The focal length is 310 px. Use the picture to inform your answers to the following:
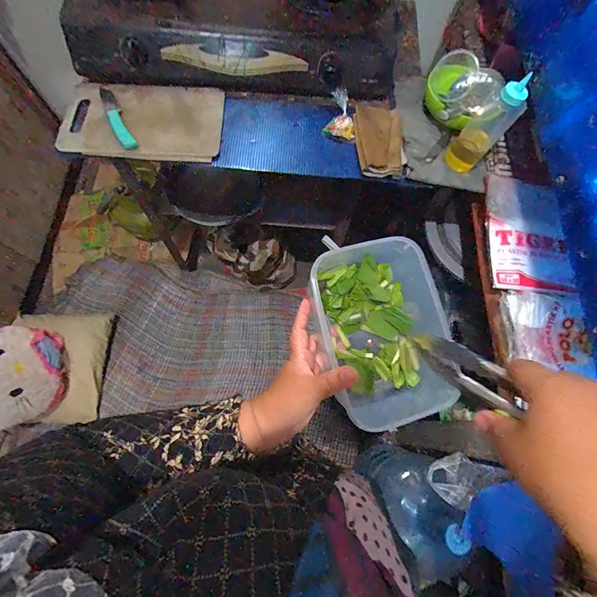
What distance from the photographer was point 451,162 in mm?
680

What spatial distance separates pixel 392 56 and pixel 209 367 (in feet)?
3.616

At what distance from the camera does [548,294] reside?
0.546m

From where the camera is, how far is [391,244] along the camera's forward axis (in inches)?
14.35

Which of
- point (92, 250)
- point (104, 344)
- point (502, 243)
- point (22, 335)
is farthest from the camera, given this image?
point (92, 250)

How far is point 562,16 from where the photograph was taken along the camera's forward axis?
49.8 centimetres

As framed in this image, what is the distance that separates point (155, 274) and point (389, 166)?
1.059m

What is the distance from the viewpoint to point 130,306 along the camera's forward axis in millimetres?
1283

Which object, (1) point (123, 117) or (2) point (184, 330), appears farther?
(2) point (184, 330)

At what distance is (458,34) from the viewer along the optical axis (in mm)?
896

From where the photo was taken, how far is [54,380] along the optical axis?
1.056m

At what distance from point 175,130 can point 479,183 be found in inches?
25.80

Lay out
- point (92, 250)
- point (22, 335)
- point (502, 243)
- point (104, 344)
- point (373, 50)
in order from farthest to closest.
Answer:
point (92, 250), point (104, 344), point (22, 335), point (373, 50), point (502, 243)

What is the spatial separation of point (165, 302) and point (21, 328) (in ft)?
1.500

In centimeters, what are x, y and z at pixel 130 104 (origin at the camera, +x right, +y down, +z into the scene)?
(-36.0, -41.6, 67.4)

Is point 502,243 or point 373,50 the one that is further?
point 373,50

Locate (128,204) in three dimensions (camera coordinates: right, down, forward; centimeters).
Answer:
(-67.6, -37.3, 124.8)

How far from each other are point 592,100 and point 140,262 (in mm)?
1428

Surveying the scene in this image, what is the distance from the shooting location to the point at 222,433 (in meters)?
0.307

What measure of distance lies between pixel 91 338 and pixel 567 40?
4.969 ft

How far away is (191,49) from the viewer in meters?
0.634

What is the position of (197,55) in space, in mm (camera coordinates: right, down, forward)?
(-207, -499, 646)

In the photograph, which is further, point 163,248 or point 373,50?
point 163,248
